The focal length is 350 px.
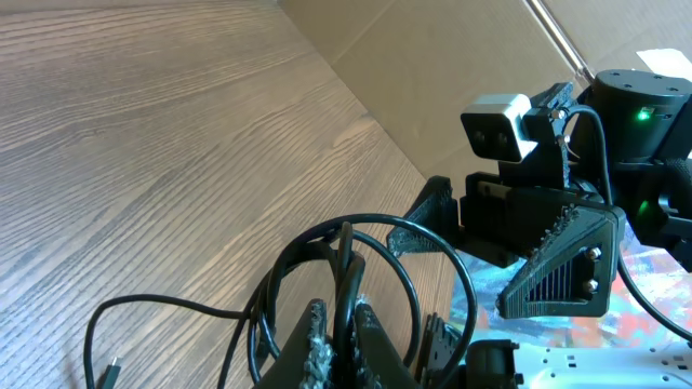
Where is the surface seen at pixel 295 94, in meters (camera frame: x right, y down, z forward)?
(-0.109, -0.214, 0.749)

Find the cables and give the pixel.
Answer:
(357,259)

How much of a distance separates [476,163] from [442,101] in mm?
186

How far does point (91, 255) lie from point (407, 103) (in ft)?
2.470

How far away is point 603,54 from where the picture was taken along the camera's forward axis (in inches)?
28.04

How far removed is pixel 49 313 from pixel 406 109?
0.806 meters

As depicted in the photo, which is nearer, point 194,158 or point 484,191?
point 484,191

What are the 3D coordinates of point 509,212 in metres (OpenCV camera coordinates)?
(0.119, 0.013, 0.257)

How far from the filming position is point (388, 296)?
633mm

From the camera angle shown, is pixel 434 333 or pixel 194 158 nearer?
pixel 194 158

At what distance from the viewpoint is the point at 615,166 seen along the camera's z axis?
26.3cm

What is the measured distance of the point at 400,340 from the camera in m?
0.596

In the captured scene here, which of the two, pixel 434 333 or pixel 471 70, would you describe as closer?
pixel 434 333

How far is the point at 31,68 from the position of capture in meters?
0.396

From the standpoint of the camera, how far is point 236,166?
535mm

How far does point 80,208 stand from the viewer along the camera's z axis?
362 millimetres

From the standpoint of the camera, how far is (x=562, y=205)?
0.714 ft

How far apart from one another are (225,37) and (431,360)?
69.8 centimetres
